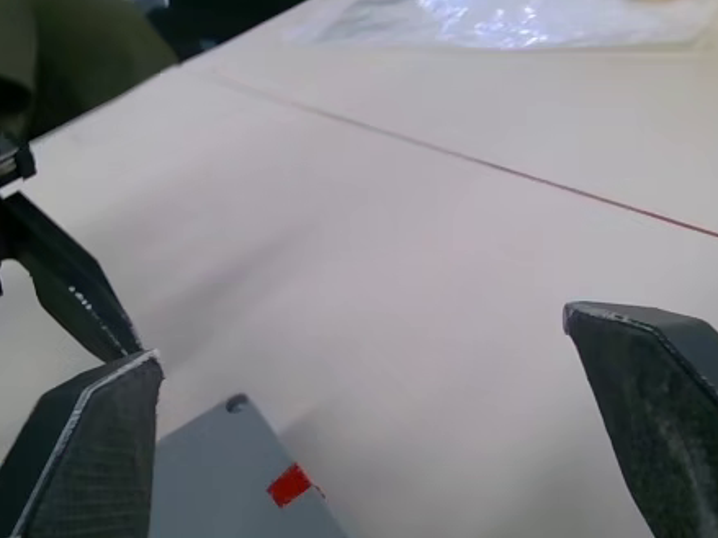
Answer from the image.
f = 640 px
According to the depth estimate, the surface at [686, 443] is 7cm from the camera.
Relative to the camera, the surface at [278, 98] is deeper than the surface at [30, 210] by 35cm.
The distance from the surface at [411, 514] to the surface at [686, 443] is 15cm.
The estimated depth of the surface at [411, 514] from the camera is 21cm.
